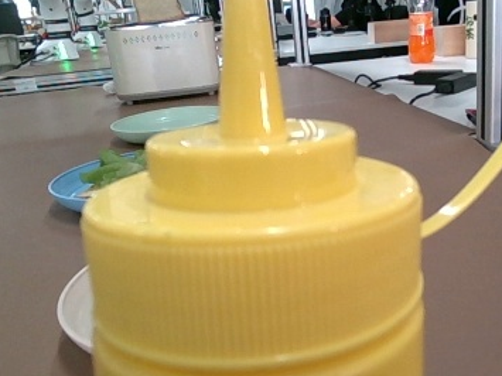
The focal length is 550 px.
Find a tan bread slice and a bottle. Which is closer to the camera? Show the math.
Tan bread slice: pixel (160, 0), depth ≈ 134.7 cm
Bottle: pixel (255, 260), depth ≈ 7.4 cm
Compare the depths: 7.4 < 134.7
Closer to the camera: bottle
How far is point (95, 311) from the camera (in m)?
0.087
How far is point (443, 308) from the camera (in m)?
0.362
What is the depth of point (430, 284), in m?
0.391
